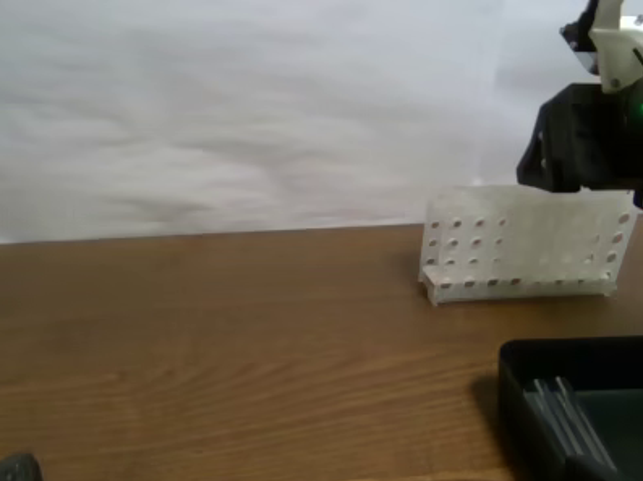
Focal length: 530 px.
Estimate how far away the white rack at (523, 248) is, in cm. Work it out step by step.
True span ≈ 18.9 cm
Edge pixels: (422, 247), (629, 238)
Span in pixels = √((629 - 422)² + (247 - 238)²) = 207 px
Distance from the camera = focal length · true span / span in pixels = 530 · 18.9 / 207 = 48.4 cm
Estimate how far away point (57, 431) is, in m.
0.350
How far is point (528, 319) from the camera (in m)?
0.461
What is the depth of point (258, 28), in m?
0.531
